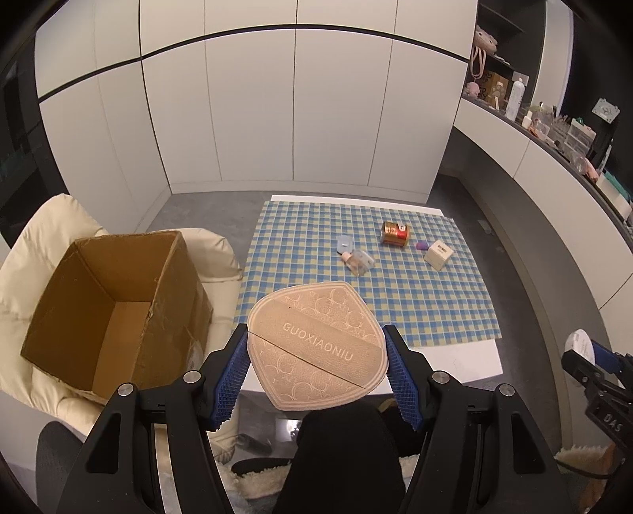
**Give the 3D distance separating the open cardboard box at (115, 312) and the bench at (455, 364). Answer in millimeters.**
786 mm.

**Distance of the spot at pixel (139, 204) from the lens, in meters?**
1.142 m.

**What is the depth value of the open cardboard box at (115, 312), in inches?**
17.9 in.

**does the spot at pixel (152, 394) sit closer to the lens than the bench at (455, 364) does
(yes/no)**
Yes.

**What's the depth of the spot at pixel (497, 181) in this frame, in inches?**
54.1 in.

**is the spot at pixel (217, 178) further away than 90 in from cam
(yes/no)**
No.

